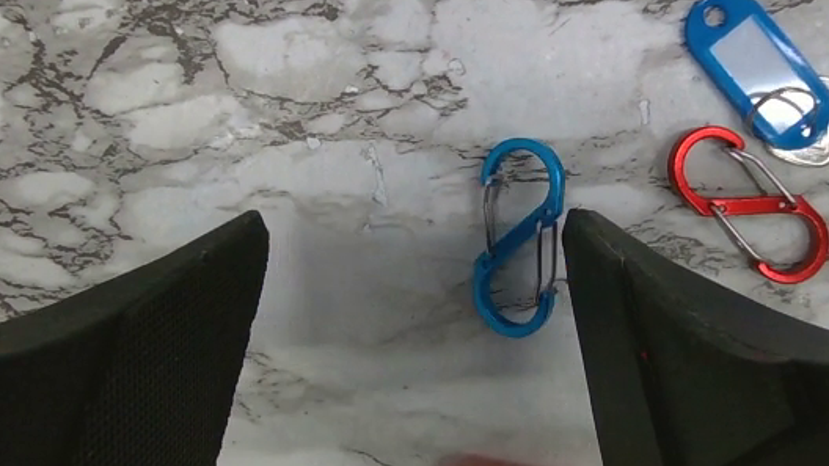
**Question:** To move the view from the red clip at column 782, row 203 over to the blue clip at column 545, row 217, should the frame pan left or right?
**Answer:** left

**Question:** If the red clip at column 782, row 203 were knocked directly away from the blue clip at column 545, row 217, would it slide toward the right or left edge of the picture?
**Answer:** right

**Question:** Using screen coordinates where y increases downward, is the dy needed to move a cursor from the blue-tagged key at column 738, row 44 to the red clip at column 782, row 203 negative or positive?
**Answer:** positive

